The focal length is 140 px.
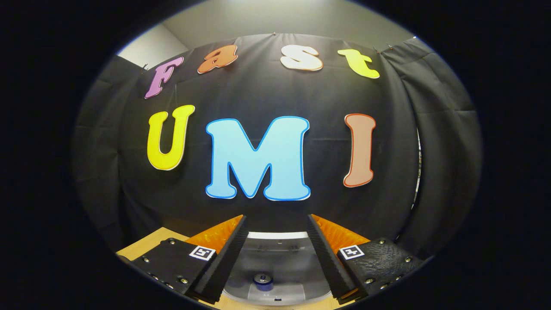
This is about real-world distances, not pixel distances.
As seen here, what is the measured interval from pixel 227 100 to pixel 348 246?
1.739 ft

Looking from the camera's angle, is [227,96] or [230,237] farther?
[227,96]

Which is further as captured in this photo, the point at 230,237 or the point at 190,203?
the point at 190,203

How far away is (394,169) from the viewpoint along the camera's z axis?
17.11 inches

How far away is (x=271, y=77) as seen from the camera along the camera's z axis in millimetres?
430

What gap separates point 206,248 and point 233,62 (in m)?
0.68

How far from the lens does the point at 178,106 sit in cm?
43.2

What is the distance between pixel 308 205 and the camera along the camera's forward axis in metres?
0.44

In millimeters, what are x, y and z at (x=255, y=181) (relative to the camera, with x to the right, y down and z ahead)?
(-70, 75, 412)

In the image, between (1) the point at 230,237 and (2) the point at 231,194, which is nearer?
(1) the point at 230,237

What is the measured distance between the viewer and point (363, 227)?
47.3 centimetres

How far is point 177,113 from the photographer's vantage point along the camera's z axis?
0.43m

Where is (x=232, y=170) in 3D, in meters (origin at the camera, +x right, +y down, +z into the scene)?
(-0.145, 0.038, 0.415)

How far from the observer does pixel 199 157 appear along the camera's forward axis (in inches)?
16.95

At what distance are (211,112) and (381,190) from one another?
30.25 inches

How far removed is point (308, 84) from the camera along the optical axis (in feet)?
1.40

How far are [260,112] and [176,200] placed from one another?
1.747 feet
